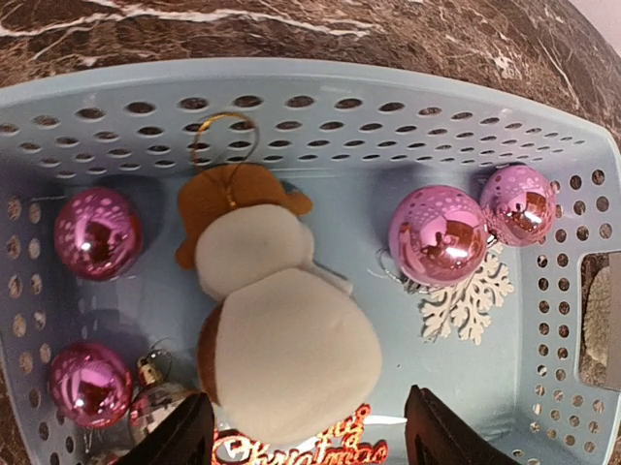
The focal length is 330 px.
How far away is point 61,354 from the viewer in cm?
10.5

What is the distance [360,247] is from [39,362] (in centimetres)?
15.4

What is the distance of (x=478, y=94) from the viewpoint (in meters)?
0.091

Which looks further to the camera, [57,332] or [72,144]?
[57,332]

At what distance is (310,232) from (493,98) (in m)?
0.095

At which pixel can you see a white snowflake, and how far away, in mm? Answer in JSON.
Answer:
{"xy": [467, 308], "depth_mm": 177}

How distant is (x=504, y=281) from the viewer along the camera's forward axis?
18.5 cm

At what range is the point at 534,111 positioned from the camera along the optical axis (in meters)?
0.099

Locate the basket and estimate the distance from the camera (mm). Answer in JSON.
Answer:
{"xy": [320, 117], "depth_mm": 101}

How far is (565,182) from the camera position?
151 millimetres

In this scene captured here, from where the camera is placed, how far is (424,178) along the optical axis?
0.575 feet

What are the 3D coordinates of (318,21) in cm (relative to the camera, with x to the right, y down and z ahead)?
(1.0, -12.7, 17.2)

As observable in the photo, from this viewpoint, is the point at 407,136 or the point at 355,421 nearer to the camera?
the point at 407,136

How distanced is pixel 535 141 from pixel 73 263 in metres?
0.207

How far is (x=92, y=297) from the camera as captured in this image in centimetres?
12.7

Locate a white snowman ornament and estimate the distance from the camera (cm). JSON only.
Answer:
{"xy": [280, 329], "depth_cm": 13.4}

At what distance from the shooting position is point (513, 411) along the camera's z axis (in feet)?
0.597

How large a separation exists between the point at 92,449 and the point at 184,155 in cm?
14.2

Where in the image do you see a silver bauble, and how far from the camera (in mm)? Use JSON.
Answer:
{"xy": [155, 403], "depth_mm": 117}

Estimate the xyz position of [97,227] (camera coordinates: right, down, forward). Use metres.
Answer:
(-0.076, -0.002, 0.107)
